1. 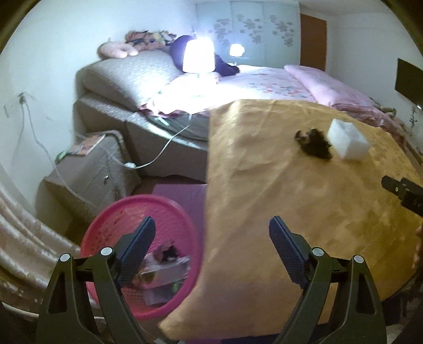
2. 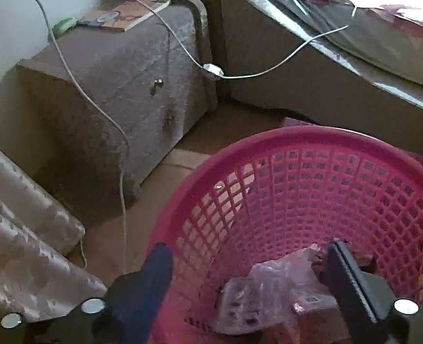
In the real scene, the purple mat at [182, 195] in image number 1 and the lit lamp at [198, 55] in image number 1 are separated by 691 millimetres, point to point.
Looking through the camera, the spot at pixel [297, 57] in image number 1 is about 2445 millimetres away.
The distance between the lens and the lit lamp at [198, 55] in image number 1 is 663 millimetres.
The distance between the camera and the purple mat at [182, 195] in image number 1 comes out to 491 millimetres.
